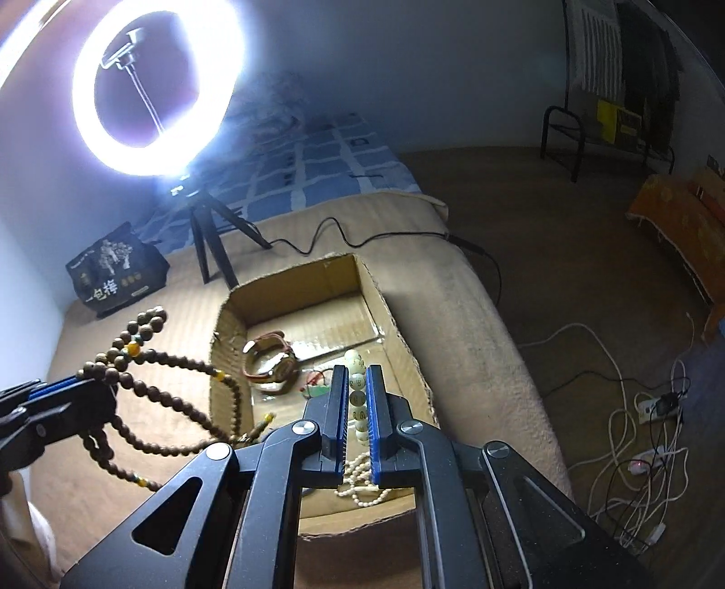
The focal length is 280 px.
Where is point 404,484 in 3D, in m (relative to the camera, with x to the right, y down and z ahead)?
(0.014, 0.053, 0.067)

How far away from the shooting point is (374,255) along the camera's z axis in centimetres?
40.1

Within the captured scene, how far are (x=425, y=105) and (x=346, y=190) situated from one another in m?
1.178

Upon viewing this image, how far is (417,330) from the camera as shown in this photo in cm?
30.8

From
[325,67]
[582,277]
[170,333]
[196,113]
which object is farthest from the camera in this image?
[325,67]

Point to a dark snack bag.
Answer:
[115,276]

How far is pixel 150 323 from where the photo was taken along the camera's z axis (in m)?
0.093

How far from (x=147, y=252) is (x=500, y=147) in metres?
1.888

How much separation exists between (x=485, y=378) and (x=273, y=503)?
25.7 cm

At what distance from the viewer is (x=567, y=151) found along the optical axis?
1299 mm

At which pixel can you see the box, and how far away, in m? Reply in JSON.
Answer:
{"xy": [408, 354], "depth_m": 0.217}

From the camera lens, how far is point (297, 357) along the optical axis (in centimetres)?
29.8

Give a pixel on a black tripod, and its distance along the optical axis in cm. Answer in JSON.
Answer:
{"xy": [212, 244], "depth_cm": 34.0}

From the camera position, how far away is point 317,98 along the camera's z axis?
3.873 feet

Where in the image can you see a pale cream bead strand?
(357, 394)

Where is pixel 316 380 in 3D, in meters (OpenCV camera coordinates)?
(-0.041, 0.082, 0.279)

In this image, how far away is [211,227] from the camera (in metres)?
0.333

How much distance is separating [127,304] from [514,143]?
208.4cm

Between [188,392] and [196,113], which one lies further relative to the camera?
[188,392]

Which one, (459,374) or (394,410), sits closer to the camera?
(394,410)

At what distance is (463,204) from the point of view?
104.9 cm
